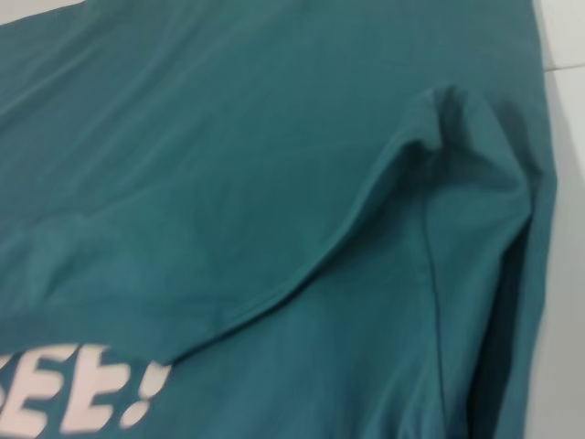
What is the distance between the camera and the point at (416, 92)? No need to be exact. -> About 32 cm.
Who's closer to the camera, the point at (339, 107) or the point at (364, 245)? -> The point at (364, 245).
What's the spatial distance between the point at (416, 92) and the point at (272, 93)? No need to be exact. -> About 9 cm.
